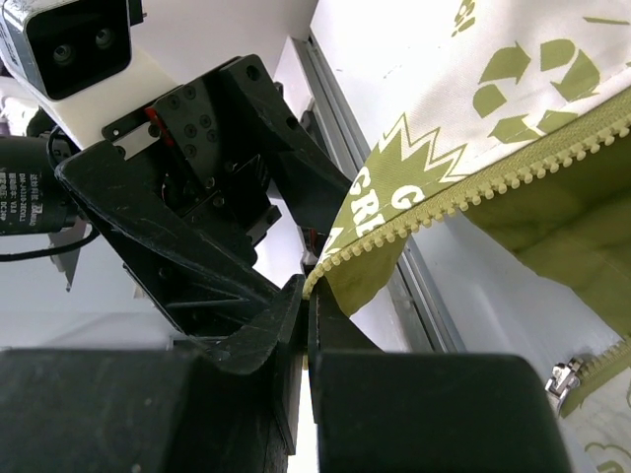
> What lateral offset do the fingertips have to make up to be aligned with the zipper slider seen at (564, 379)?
Close to 0.116 metres to the right.
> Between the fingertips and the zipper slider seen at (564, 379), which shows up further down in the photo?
In the photo, the zipper slider seen at (564, 379) appears further down.
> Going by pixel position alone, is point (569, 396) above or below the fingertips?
In the picture, point (569, 396) is below the fingertips.
